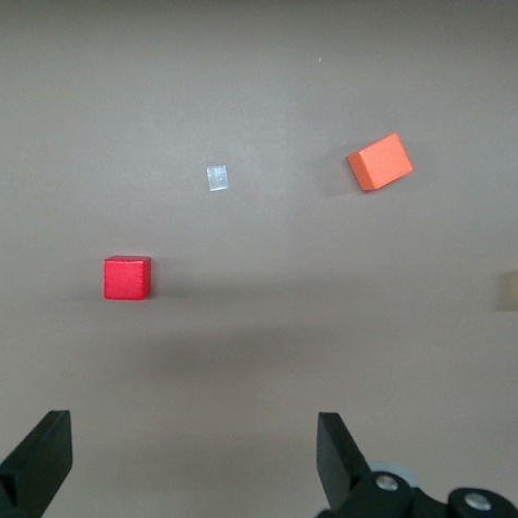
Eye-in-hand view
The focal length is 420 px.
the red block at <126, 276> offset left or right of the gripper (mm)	left 103
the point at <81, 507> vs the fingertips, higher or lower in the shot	lower
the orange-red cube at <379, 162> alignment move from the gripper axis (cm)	right 19.0, up 15.0
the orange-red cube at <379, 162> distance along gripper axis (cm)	32.8
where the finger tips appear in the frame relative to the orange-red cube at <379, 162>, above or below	below
